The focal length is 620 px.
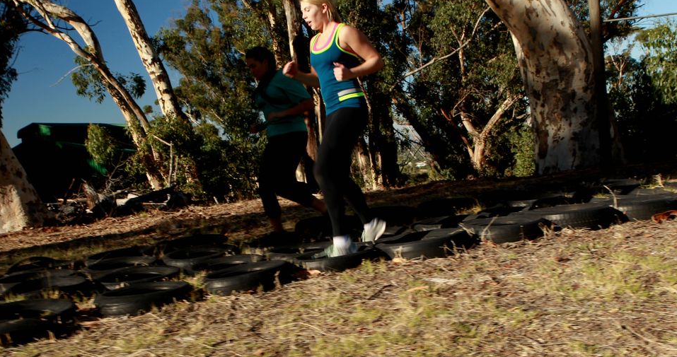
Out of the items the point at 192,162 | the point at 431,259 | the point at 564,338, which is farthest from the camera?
the point at 192,162

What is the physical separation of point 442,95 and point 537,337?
2057 cm

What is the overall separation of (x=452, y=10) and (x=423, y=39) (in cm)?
274

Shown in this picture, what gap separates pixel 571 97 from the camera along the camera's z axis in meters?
10.1

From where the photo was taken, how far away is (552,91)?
10207 mm

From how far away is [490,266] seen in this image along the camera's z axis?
153 inches

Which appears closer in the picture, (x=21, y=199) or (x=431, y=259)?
(x=431, y=259)

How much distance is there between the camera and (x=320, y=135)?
1906 cm

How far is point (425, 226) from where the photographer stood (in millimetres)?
5092

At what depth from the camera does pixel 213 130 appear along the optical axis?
43.5 feet

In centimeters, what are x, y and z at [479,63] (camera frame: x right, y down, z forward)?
(488, -395, 2139)

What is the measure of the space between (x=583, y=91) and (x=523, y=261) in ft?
23.1

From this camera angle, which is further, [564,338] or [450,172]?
[450,172]

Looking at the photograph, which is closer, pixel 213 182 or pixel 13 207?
pixel 13 207

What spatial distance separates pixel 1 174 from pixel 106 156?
13.2 ft

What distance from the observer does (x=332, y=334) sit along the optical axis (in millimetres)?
2901

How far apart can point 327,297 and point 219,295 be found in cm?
71

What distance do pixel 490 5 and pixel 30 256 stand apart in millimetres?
7984

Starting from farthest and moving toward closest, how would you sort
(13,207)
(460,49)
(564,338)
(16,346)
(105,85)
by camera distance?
(460,49) > (105,85) > (13,207) > (16,346) > (564,338)

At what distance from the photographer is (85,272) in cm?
468

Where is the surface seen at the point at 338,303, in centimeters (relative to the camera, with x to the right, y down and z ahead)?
(0, 69, 338)

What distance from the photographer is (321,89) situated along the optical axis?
4.26 m

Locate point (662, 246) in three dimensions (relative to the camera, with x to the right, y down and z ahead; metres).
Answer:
(2.04, 0.43, 3.92)
